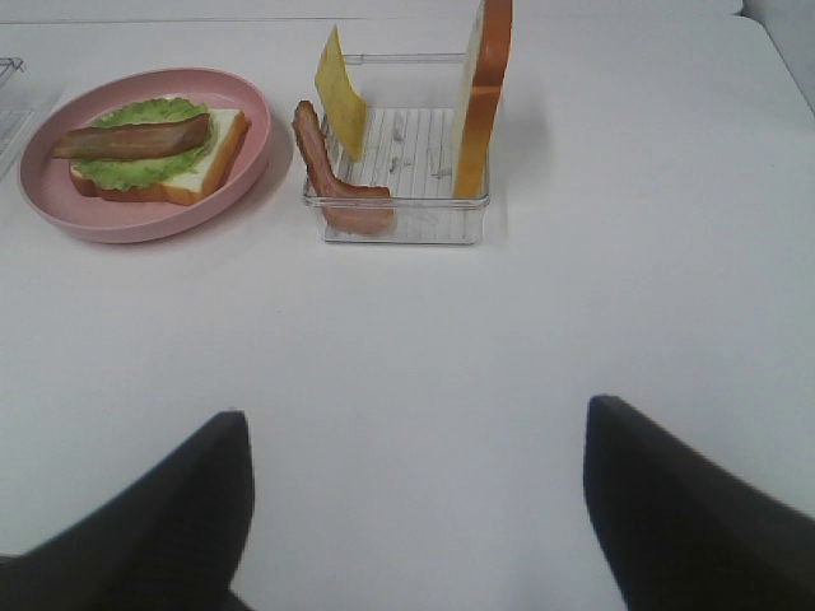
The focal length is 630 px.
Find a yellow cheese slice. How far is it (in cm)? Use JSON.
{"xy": [347, 108], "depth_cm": 53.8}
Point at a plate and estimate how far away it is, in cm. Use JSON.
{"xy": [94, 219], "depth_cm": 50.4}
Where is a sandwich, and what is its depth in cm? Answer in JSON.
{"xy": [159, 149], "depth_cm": 51.9}
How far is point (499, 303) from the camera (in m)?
0.436
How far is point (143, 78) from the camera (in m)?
0.591
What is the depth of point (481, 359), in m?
0.408
